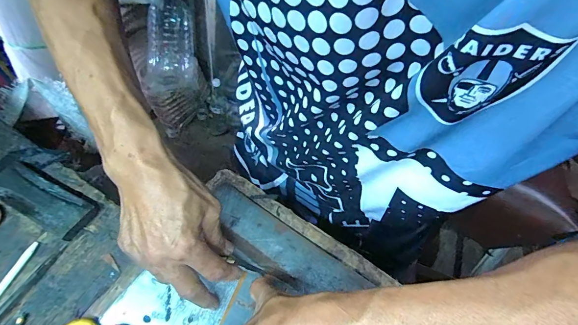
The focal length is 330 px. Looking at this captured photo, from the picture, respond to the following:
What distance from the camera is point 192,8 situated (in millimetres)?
1533

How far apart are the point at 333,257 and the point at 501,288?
0.20m

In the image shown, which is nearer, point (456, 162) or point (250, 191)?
point (456, 162)

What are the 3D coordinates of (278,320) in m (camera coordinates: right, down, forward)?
(-0.007, 0.110, 0.231)

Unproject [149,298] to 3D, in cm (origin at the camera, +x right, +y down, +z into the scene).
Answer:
(-14.4, 14.1, 34.1)

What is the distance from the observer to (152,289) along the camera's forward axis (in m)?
0.34

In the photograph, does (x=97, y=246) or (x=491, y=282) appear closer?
(x=491, y=282)

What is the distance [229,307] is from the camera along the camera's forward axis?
339 mm

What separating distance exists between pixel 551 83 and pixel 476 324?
0.433 ft

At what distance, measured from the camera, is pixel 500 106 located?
192 mm

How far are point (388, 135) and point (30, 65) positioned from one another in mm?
1923

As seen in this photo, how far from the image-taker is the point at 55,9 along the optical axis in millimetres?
282

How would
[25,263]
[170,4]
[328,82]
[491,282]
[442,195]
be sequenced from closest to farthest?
[491,282] < [328,82] < [442,195] < [25,263] < [170,4]

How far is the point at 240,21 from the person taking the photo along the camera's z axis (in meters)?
0.26

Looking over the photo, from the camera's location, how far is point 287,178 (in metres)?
0.47

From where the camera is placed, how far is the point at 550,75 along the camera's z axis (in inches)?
6.61

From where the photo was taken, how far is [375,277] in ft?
1.18

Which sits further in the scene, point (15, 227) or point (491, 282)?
point (15, 227)

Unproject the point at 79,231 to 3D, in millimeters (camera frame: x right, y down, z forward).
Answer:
(-263, 87, 411)

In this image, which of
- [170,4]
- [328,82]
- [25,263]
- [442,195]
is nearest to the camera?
[328,82]

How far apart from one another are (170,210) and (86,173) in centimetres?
50.1

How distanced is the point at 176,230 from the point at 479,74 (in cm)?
23.6
